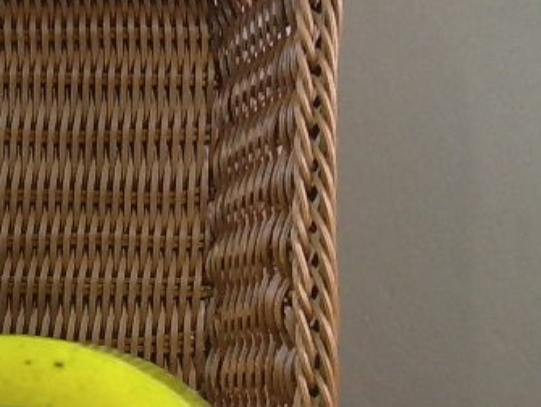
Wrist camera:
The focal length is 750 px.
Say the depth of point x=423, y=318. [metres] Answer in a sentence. Seen from the camera, point x=423, y=318 lies at a depth of 0.325 m.
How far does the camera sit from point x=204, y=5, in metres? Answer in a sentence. Along the camera's viewing axis, point x=204, y=5 is 0.319 m out.
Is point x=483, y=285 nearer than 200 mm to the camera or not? no
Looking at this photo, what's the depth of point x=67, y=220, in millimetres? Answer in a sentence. Looking through the camera, point x=67, y=220 is about 302 mm away.
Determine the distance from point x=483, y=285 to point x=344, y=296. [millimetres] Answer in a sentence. The distance separating point x=483, y=285 and point x=344, y=296 is roughly 60 mm.
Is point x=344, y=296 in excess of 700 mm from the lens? no
